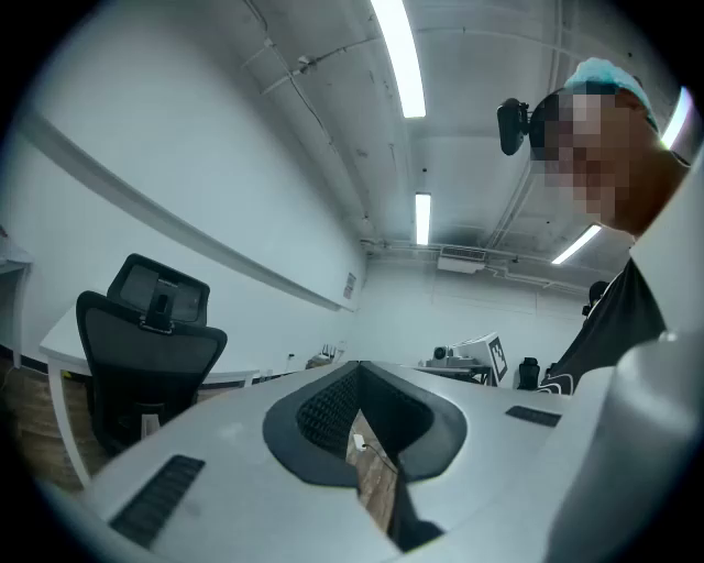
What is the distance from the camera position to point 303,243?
2.183 meters

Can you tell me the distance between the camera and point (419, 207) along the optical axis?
201.2 centimetres

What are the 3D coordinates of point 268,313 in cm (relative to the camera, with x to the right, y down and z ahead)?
(-106.3, 42.0, 193.5)

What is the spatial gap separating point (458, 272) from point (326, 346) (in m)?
3.390

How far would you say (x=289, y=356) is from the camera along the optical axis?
230.9cm

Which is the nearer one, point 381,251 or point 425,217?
point 425,217

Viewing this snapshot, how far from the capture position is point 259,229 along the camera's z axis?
157.1 centimetres

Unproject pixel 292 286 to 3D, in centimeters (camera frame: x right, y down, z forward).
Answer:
(-86.0, 8.2, 223.7)

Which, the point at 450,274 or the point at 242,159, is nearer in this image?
the point at 242,159

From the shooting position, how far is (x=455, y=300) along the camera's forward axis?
333.6 centimetres

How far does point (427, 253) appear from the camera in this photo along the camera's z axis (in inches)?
143.39

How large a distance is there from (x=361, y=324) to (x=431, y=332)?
5.236 feet

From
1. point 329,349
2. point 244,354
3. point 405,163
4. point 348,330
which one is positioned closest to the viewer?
point 244,354

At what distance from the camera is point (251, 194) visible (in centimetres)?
140.5

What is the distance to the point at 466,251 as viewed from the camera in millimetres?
2904

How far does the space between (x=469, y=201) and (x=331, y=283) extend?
272.4 cm

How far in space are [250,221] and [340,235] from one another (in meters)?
1.725
